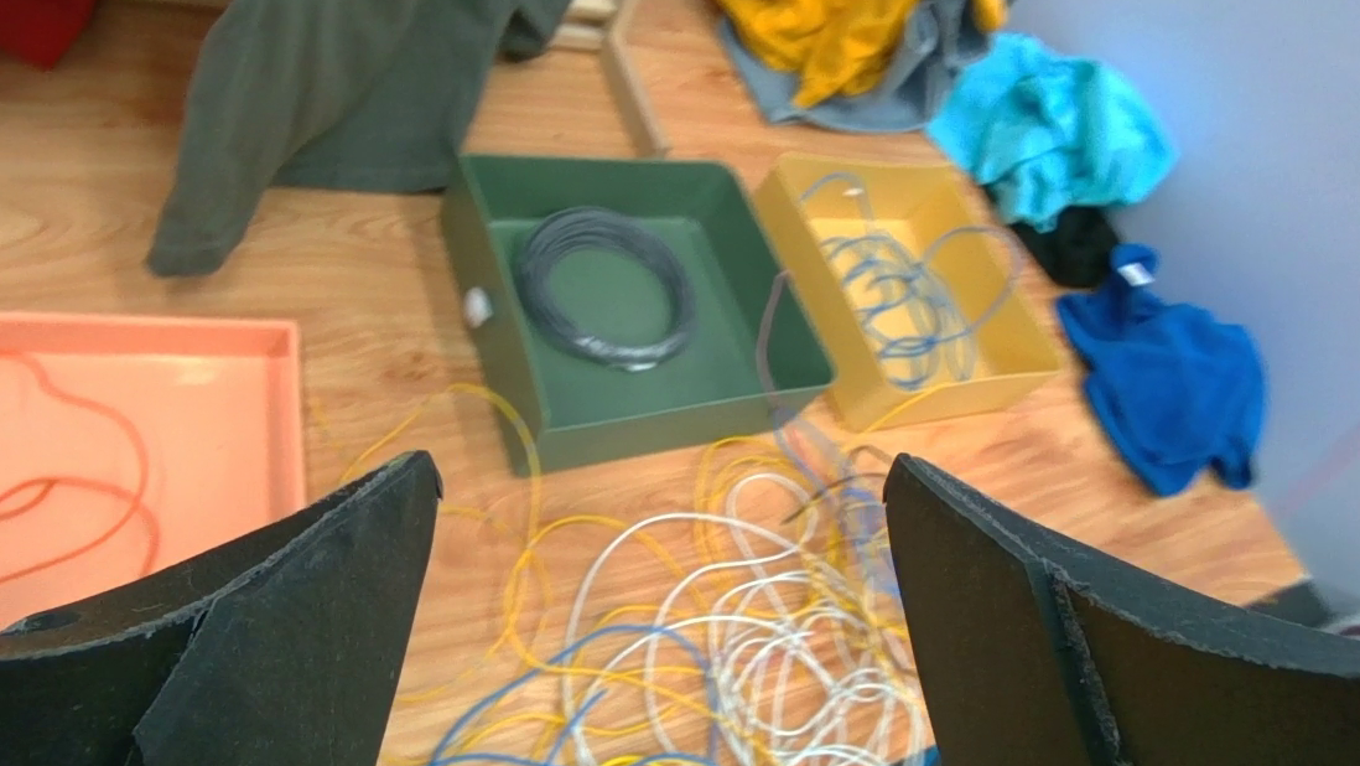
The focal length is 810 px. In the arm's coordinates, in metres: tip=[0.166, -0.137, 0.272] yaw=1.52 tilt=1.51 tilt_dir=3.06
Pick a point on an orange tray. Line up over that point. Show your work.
Orange tray: pixel (200, 378)
Spot straight below the gripper: (432, 752)
Offset right in the image ≈ -0.142 m
Offset up in the image ≈ 0.157 m
Image right, in the arm's axes = (cos(yaw), sin(yaw)) = (cos(1.52), sin(1.52)) = (0.051, 0.999)
Image up, in the arm's axes = (-sin(yaw), cos(yaw)) = (-0.999, 0.051)
Move = offset right × image right + offset up × image up = -0.142 × (0.051, 0.999) + 0.157 × (-0.999, 0.051) = (-0.164, -0.134) m
Target = tip + move = (0.166, -0.137) + (-0.164, -0.134) = (0.002, -0.271) m
Length of the move = √((-0.164)² + (-0.134)²) = 0.212 m
Lined up to begin with (within 0.02 m)? 0.212 ≥ 0.02, so no
